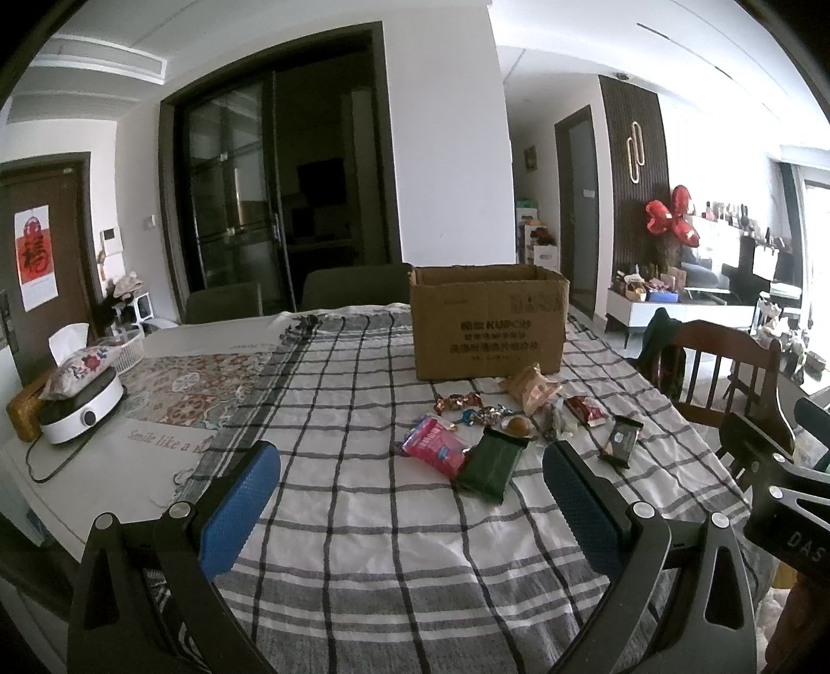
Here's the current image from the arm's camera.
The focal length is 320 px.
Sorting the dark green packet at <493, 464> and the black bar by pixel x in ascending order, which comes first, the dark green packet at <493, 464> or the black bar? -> the dark green packet
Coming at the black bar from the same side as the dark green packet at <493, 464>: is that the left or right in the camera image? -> left
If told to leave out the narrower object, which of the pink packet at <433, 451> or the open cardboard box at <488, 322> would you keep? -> the open cardboard box
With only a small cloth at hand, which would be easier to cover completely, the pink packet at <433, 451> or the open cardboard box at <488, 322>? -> the pink packet
